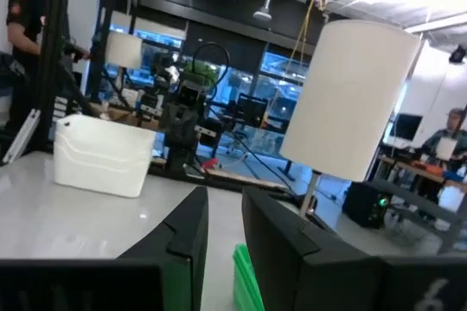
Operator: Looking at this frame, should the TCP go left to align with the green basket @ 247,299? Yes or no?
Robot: No.
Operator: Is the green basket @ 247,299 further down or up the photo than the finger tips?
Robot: In the photo, the green basket @ 247,299 appears further down.
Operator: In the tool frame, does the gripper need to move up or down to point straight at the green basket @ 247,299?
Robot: To aim directly at the green basket @ 247,299, the end effector must shift, in its own frame, down.
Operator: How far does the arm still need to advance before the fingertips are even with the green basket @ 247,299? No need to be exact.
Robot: Projected onto the approach axis, the distance from the fingertips to the green basket @ 247,299 comes to 0.14 m.
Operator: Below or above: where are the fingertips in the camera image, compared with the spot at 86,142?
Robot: The fingertips appear below the spot at 86,142 in the camera image.
